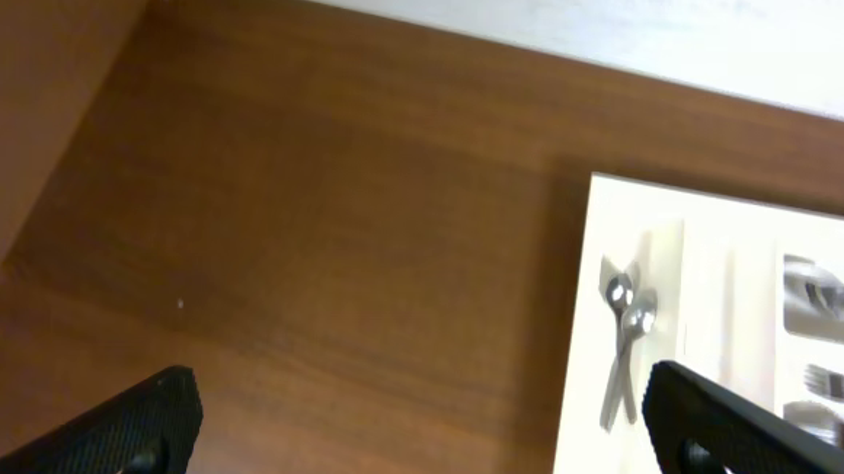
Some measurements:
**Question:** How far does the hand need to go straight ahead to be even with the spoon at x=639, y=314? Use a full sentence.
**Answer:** The along-axis distance from the fingertips to the spoon at x=639, y=314 works out to 29.9 centimeters.

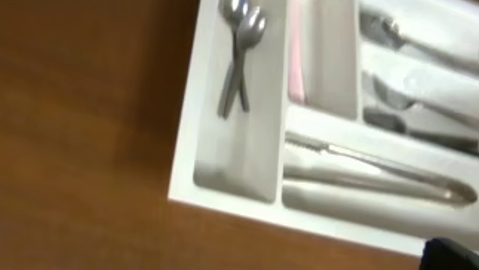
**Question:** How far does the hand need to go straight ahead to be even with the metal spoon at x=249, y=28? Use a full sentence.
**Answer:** The along-axis distance from the fingertips to the metal spoon at x=249, y=28 works out to 41.7 centimeters.

